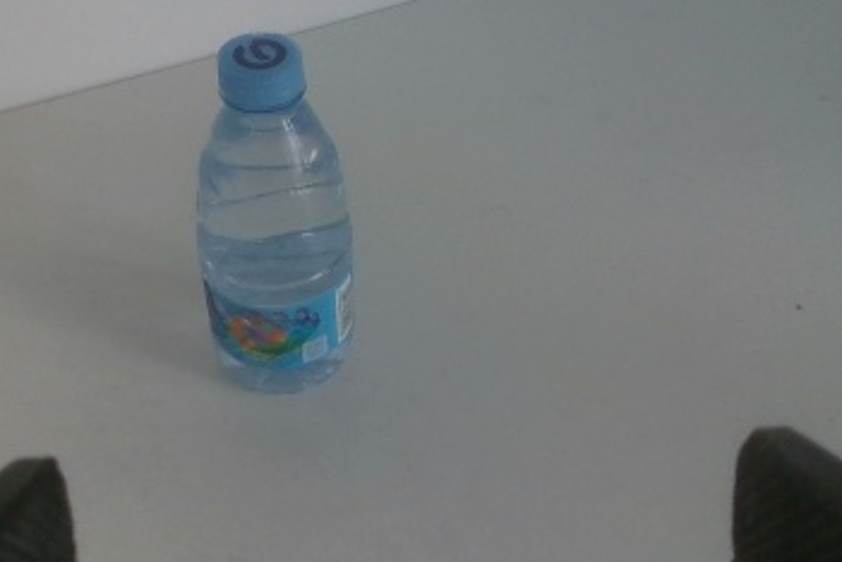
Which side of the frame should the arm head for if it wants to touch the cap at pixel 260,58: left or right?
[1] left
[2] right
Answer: 1
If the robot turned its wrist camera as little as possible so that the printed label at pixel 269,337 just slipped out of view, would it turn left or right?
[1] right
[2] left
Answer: 1
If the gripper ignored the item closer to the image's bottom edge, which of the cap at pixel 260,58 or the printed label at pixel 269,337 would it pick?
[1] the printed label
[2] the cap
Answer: 2
